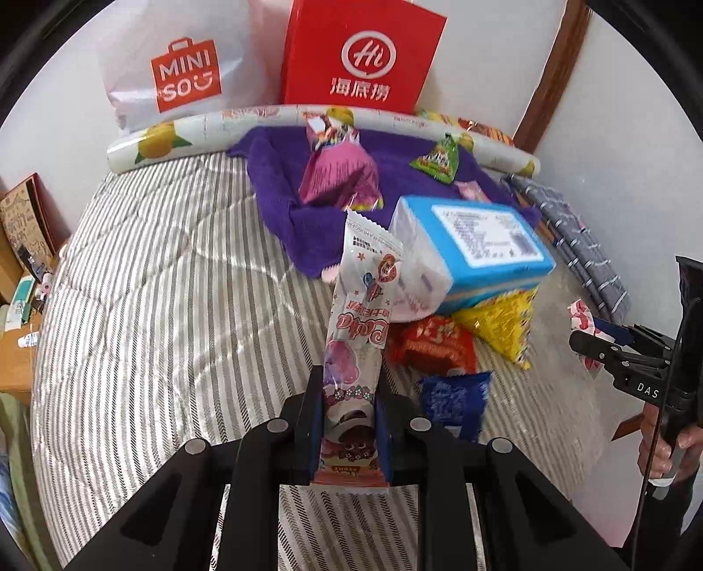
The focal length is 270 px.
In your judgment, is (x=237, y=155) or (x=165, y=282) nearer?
(x=165, y=282)

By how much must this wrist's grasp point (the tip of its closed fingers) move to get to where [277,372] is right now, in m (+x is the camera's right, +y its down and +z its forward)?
(-0.044, 0.008, 0.033)

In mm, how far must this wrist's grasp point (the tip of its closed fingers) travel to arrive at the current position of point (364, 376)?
28

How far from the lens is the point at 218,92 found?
0.780ft

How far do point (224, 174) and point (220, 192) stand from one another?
0.138ft

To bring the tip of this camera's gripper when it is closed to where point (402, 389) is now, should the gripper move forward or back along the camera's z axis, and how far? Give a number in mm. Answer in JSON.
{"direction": "forward", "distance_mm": 41}

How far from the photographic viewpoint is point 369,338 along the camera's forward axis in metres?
0.11

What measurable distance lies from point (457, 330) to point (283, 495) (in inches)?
6.27

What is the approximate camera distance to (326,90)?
31.2cm

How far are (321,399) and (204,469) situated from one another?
5.0 cm

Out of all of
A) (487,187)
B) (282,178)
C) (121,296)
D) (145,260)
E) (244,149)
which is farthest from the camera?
(487,187)

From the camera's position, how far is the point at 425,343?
168 millimetres

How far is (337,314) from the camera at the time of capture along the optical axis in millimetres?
108

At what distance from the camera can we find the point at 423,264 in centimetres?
19.0

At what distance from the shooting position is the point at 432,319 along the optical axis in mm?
184

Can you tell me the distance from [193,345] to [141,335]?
4.5cm

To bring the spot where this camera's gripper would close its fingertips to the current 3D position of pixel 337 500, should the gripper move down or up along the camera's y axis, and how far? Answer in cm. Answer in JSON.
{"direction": "down", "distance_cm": 7.8}

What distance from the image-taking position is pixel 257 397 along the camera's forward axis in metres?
0.15

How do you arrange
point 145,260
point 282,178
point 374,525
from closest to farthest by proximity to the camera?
point 374,525 < point 145,260 < point 282,178

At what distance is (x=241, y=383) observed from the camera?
0.15 m

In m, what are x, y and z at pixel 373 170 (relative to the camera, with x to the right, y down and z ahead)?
(0.024, -0.124, 0.228)

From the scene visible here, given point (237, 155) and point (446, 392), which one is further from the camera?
point (237, 155)

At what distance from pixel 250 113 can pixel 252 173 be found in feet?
0.46

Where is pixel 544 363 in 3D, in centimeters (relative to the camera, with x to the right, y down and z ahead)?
(19.5, 5.9, 21.0)

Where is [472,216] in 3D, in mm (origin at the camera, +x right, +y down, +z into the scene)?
(109, -76, 206)

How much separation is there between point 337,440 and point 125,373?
15.4 centimetres
